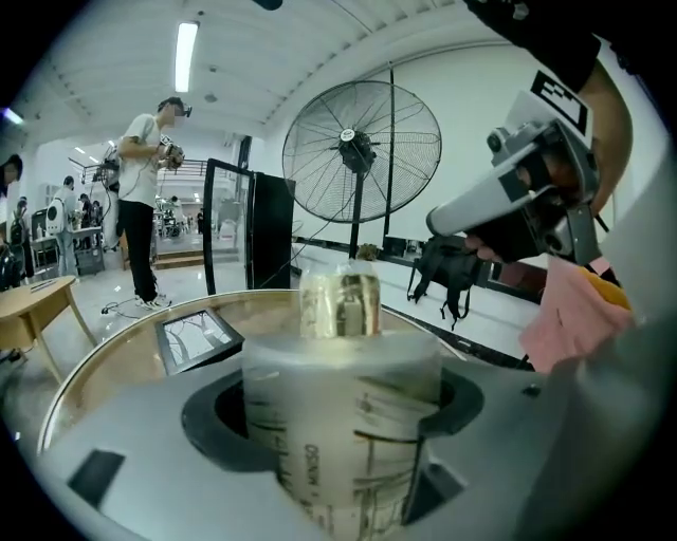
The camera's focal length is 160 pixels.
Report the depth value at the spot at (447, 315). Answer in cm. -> About 88.3 cm.
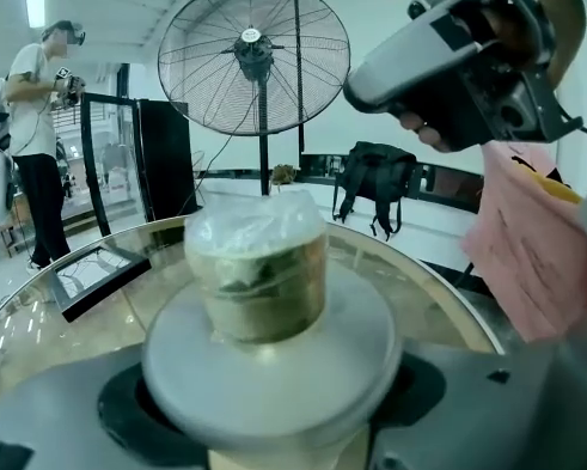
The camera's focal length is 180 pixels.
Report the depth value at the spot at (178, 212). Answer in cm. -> About 123.0 cm.
